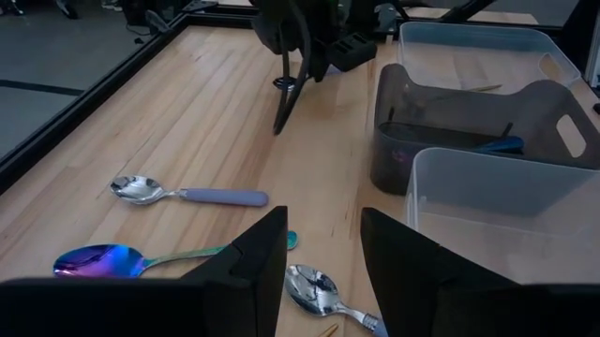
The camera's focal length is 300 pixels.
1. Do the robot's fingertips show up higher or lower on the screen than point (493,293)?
Higher.
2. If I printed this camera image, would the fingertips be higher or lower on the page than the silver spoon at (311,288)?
Higher.
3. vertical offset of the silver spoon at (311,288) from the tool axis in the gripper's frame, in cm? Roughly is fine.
12 cm down.
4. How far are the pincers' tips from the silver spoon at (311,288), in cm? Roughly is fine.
About 16 cm.
